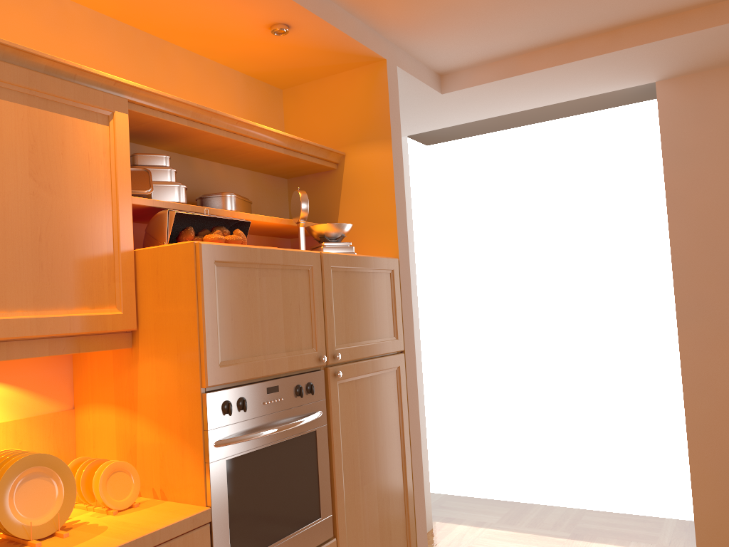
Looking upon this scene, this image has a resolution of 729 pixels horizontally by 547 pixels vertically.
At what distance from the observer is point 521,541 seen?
387 cm

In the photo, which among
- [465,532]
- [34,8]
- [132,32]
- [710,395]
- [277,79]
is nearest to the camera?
[34,8]

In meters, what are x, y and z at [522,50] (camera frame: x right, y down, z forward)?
(0.78, -1.10, 3.10)

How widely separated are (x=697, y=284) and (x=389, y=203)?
5.61 ft

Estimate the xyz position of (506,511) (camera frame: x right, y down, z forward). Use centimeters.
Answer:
(100, 168, 445)

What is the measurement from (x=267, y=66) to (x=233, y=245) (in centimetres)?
128

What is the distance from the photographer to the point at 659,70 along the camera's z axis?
322 centimetres

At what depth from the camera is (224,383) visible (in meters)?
1.83

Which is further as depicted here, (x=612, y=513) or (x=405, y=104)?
(x=612, y=513)

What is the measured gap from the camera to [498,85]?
130 inches

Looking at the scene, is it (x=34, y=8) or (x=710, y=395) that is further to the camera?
(x=710, y=395)

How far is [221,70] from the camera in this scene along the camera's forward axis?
9.19 ft

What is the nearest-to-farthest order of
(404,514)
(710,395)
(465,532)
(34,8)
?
(34,8)
(404,514)
(710,395)
(465,532)

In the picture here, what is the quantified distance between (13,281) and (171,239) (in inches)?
22.8

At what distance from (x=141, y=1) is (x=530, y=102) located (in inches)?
87.4

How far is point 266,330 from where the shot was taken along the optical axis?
2.02m

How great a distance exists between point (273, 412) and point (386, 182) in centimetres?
126

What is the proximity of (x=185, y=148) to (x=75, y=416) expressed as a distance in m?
1.07

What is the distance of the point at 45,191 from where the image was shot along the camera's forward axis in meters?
1.70

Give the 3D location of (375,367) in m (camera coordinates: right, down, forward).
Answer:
(0.04, 0.38, 2.56)

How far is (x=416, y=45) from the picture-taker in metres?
2.97

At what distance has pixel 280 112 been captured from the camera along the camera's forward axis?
314 centimetres

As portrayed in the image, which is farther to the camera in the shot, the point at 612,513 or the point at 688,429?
the point at 612,513
